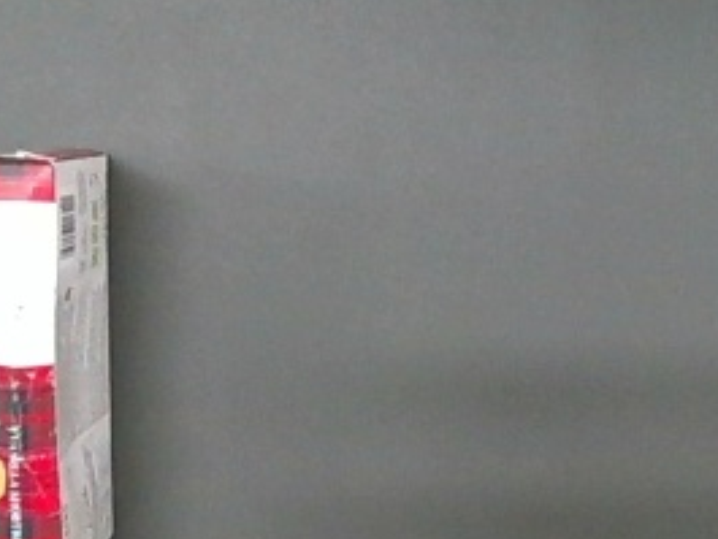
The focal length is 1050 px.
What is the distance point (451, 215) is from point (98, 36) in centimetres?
19.1

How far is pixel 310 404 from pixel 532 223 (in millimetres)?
146

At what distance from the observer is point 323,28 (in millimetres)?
515

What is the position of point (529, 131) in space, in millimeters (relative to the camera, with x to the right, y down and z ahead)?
(84, -67, 522)

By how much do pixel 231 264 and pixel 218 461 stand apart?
0.343 ft

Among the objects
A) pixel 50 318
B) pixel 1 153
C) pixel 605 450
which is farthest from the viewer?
pixel 605 450

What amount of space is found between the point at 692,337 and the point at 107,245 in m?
0.299

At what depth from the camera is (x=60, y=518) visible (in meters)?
0.454

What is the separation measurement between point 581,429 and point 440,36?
21.1 cm

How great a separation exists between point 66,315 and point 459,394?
0.202 metres

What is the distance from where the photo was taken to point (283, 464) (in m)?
0.544

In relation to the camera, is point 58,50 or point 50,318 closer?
point 50,318

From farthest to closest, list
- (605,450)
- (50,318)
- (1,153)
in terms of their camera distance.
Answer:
(605,450), (1,153), (50,318)

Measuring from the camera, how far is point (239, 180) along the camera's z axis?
525mm

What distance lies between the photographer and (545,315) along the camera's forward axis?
0.535 m

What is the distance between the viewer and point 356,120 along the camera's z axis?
52.1 cm

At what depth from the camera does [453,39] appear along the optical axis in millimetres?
516

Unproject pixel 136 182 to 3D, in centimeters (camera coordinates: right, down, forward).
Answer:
(-11.0, -4.2, 52.4)

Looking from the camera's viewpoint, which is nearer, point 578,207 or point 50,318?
point 50,318

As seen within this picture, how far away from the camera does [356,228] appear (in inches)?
20.83

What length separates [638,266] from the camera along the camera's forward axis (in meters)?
0.530

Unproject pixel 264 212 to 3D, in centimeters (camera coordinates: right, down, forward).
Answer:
(-4.7, -2.8, 52.7)

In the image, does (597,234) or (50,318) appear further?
(597,234)
